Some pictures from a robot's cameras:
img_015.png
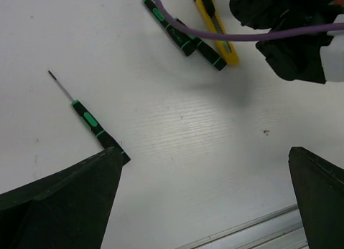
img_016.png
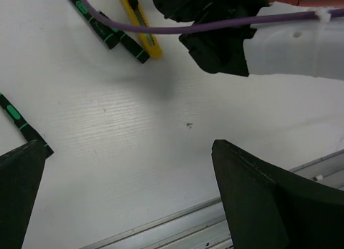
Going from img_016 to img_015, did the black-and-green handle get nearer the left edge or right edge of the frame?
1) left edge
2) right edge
2)
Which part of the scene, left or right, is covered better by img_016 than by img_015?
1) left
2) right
2)
